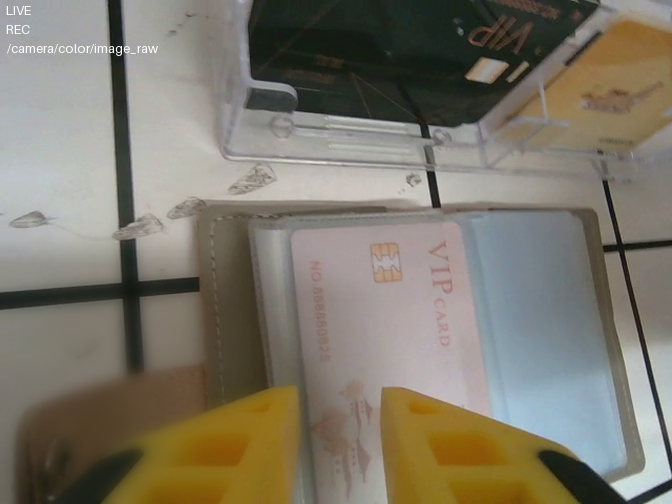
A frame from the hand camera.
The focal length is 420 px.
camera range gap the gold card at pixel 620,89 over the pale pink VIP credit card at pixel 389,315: 1 inch.
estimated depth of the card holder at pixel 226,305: 4 inches.
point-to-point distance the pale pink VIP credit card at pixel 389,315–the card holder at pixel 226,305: 2 inches.
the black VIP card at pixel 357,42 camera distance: 4 inches.
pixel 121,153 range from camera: 4 inches.
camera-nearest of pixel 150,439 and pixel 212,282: Pixel 150,439.
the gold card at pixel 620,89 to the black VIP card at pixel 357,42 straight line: 4 inches.
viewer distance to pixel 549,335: 6 inches.
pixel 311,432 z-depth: 4 inches.
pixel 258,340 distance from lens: 4 inches.
